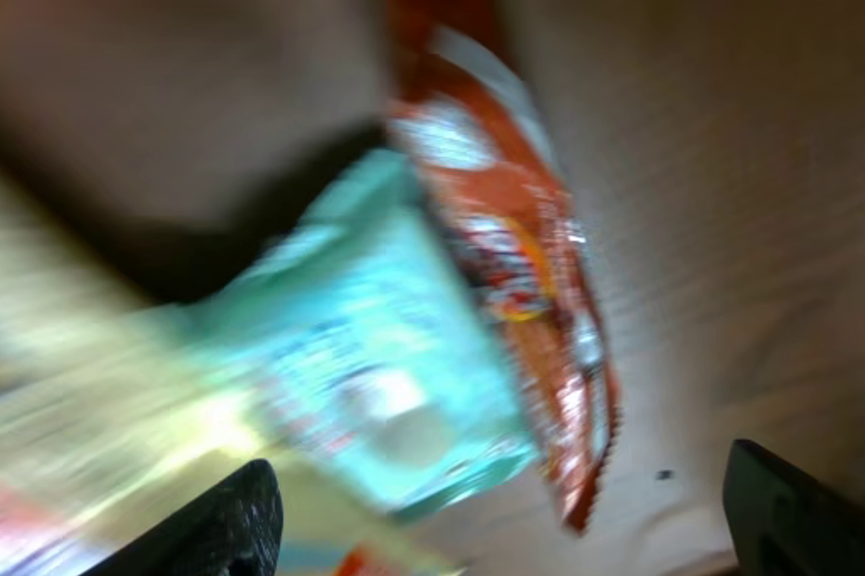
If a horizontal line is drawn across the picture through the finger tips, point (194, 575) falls below it.
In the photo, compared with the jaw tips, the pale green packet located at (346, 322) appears higher.
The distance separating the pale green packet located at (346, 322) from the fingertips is 6.2 centimetres.
